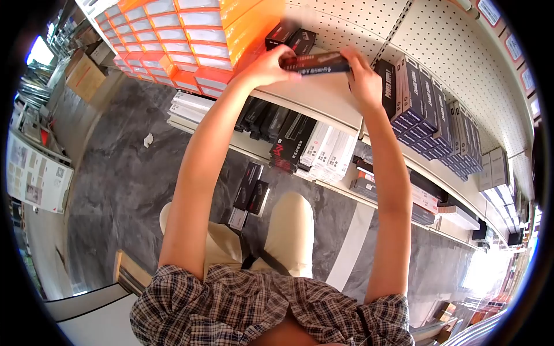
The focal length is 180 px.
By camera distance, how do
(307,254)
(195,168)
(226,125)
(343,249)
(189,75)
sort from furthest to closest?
(343,249)
(307,254)
(189,75)
(226,125)
(195,168)

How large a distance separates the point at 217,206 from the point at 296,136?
0.584m

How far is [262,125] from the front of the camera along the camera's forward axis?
2.466ft

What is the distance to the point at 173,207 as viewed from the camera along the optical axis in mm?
241

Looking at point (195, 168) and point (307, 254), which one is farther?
point (307, 254)

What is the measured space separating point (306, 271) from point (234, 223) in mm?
381

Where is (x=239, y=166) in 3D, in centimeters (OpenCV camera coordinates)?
(-20.4, -0.3, 95.1)

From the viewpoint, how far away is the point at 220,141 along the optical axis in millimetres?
307

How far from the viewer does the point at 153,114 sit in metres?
1.062

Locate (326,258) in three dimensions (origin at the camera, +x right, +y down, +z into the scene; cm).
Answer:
(27.3, 50.5, 84.8)

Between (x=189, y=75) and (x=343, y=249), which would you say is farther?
(x=343, y=249)

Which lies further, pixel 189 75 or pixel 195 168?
pixel 189 75

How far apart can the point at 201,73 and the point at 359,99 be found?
0.366 m

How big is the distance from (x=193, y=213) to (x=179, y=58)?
37.6 centimetres

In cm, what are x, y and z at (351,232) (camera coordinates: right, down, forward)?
(42.1, 36.7, 88.0)

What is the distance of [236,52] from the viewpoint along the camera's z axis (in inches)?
11.78

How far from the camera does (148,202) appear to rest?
0.875 metres

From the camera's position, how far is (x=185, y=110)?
2.675 feet

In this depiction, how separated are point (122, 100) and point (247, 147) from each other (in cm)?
147.1

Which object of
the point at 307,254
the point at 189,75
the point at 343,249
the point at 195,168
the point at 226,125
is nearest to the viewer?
the point at 195,168

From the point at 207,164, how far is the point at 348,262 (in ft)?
3.089

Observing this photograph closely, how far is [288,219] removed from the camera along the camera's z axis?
58.4cm

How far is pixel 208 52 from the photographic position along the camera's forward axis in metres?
0.288
